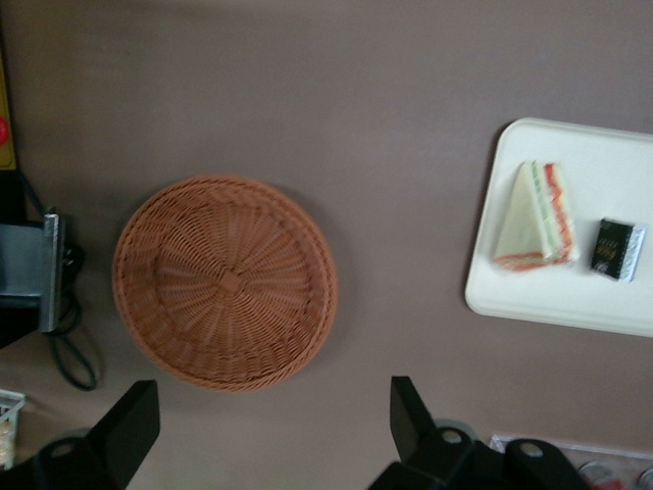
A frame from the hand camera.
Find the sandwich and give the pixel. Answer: (536, 216)
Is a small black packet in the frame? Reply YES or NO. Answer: YES
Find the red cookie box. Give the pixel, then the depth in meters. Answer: This photo doesn't show any red cookie box.
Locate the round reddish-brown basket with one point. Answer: (224, 281)
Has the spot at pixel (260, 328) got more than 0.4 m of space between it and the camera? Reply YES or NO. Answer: YES
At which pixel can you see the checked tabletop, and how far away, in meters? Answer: I don't see any checked tabletop in this image.
